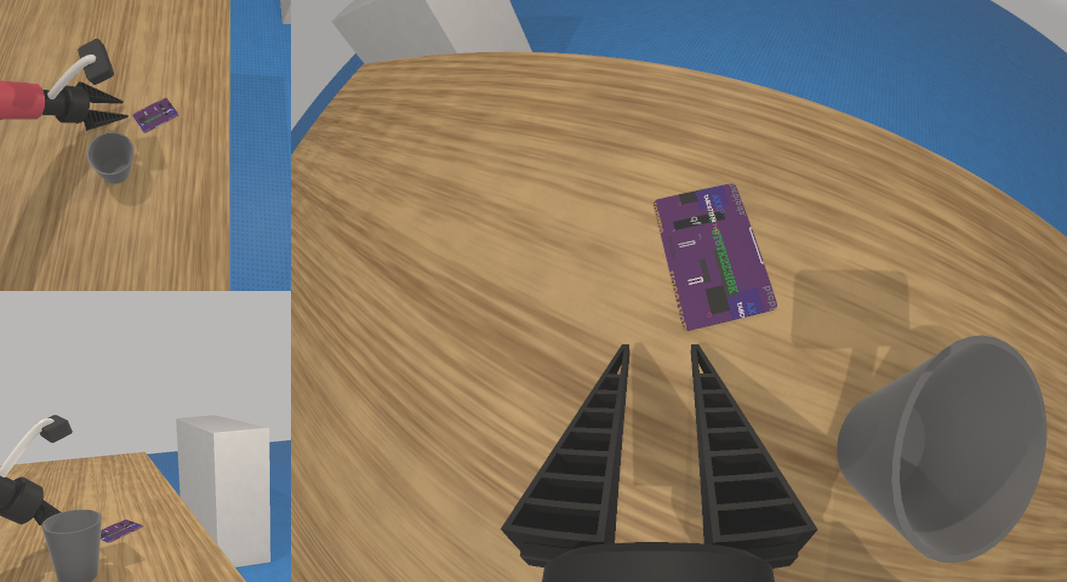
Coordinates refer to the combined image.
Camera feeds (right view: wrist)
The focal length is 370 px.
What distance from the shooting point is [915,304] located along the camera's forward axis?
7.57 inches

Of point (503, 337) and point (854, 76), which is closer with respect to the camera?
point (503, 337)

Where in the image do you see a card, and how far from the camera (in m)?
[713, 257], 0.209 m

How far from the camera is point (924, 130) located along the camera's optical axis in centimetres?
127.6

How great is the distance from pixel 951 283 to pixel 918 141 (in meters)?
1.507

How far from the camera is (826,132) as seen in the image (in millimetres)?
238

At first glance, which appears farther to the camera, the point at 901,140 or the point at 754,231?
the point at 901,140

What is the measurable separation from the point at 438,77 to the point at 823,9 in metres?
2.292

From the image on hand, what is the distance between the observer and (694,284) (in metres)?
0.204

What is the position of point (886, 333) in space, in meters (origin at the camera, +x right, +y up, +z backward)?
(0.120, -0.025, -0.188)

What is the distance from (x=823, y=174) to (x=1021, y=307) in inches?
7.18

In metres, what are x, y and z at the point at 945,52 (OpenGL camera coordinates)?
(1.686, 1.464, -1.505)

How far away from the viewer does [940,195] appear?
21.7 centimetres

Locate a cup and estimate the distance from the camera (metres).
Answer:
[951,447], 0.140 metres

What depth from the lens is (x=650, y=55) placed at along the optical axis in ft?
4.902

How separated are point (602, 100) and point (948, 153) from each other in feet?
5.421

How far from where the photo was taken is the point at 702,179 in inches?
8.99

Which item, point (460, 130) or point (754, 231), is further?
point (460, 130)

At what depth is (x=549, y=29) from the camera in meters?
1.686
